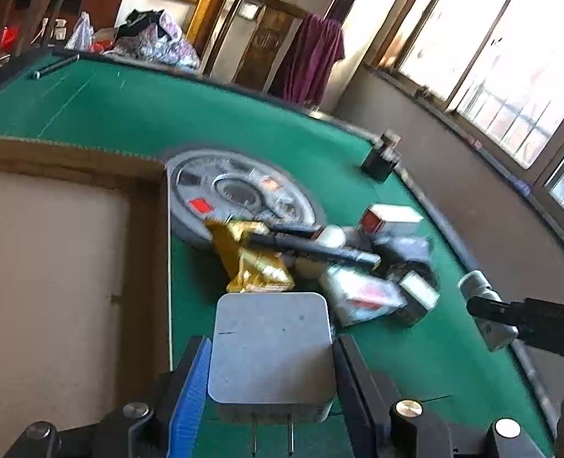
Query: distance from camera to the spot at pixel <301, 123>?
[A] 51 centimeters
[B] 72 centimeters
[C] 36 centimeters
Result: [B]
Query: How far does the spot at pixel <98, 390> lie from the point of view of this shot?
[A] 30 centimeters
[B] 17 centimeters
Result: [B]
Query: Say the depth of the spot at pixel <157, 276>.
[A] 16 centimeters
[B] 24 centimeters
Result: [B]
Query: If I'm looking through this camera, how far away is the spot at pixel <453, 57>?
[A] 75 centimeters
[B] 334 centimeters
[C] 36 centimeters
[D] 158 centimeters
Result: [D]
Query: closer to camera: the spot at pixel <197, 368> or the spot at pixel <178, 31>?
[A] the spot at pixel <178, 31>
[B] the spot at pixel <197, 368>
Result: [B]
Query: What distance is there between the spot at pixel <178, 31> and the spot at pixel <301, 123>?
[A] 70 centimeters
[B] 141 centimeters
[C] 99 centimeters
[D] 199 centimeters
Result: [B]
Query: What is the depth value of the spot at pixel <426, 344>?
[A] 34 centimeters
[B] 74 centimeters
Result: [A]
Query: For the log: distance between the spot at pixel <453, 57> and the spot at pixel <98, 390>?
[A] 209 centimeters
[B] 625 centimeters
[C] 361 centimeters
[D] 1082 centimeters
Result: [A]
